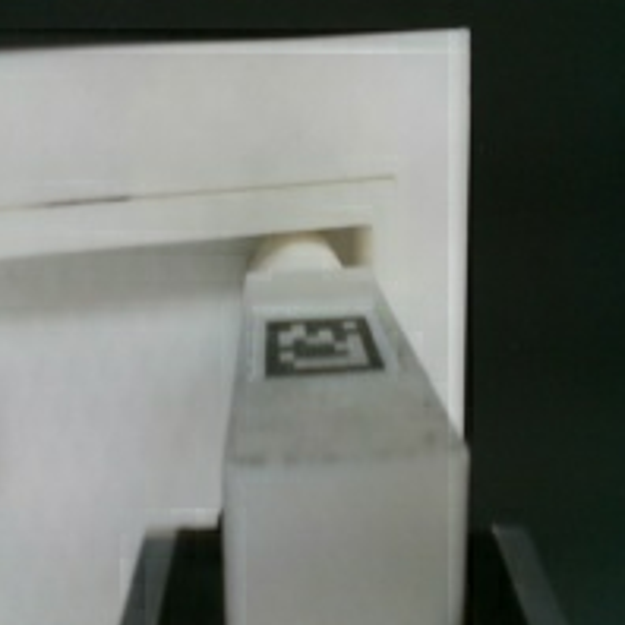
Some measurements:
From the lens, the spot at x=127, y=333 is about 157 millimeters away.
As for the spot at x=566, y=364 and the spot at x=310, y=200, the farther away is the spot at x=566, y=364.
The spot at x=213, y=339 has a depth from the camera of 161 millimeters.
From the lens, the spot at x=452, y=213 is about 136 millimeters away.
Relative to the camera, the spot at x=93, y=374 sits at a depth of 157 millimeters.
